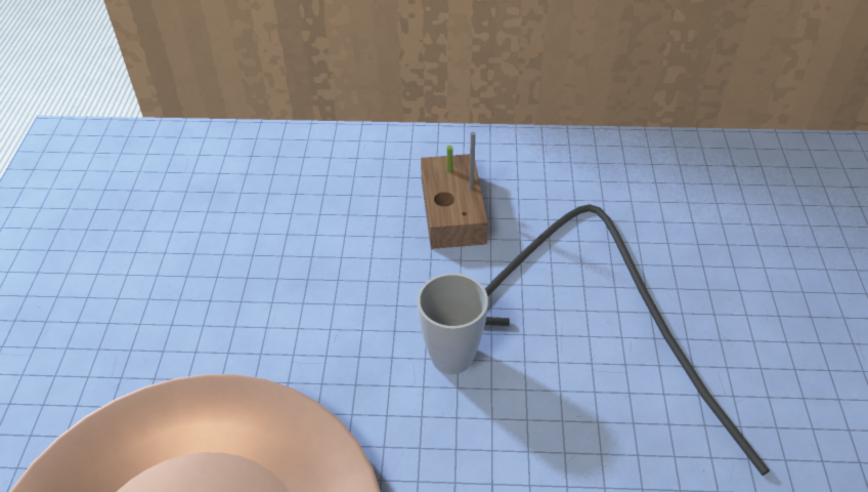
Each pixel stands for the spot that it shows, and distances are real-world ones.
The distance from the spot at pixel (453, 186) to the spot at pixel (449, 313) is 5.8 in.
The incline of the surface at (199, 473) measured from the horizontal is 0 degrees.
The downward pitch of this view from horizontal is 47 degrees.
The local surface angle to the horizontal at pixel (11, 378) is 0 degrees.
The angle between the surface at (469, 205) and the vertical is 90 degrees.
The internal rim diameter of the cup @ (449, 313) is 1.9 in.
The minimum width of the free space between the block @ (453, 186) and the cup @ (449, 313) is 3.7 in.
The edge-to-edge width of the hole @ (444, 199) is 0.7 in.
